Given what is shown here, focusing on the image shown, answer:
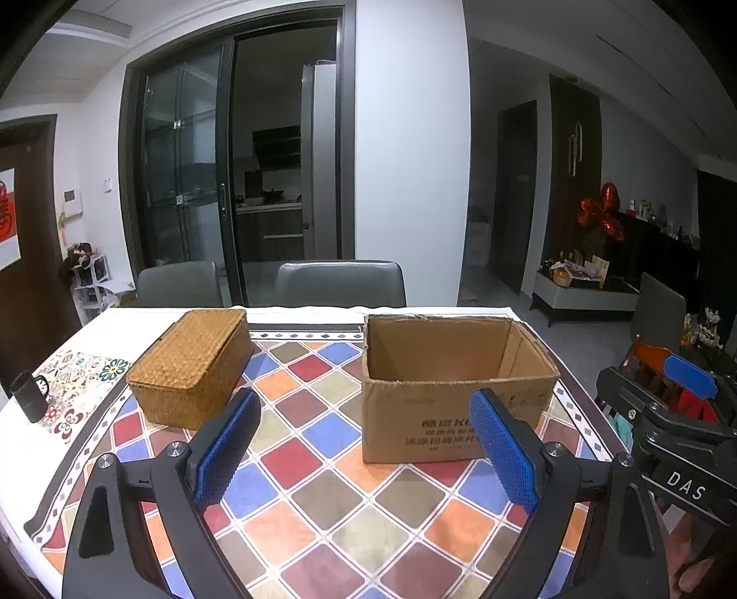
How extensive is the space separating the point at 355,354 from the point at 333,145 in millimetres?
1201

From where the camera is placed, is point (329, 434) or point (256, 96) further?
point (256, 96)

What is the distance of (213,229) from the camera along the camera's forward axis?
148.0 centimetres

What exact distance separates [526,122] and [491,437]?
3215mm

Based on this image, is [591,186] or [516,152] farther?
[516,152]

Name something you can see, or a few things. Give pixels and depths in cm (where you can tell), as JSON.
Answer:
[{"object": "closed woven lidded basket", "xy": [191, 368], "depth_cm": 36.1}, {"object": "checkered tablecloth", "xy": [322, 497], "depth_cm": 28.8}, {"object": "dark mug", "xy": [29, 396]}, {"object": "open cardboard box", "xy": [454, 417], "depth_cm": 28.5}]

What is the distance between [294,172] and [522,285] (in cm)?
297.7

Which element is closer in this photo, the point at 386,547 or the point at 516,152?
the point at 386,547

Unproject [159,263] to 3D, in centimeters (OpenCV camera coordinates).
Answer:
(-141.0, -34.0, 154.6)

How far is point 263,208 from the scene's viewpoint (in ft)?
10.184

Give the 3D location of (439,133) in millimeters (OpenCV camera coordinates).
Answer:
(365, -880, 1154)

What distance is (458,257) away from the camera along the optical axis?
4.764ft

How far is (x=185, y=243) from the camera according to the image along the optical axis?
1495mm

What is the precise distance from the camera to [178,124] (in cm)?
113.9

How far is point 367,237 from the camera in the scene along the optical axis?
4.597 feet

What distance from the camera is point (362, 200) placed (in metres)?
1.315

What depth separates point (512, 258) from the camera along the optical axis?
2792 millimetres

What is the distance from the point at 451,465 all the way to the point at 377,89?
1.471m
